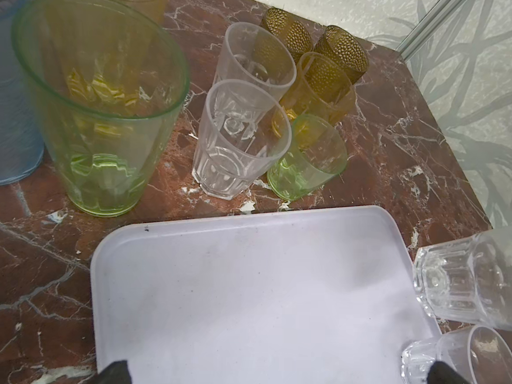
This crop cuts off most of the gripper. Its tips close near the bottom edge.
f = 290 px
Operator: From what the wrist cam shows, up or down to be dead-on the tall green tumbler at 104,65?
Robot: up
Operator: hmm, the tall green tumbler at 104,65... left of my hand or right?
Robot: left
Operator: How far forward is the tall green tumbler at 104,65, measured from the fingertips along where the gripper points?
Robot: around 15.9 cm
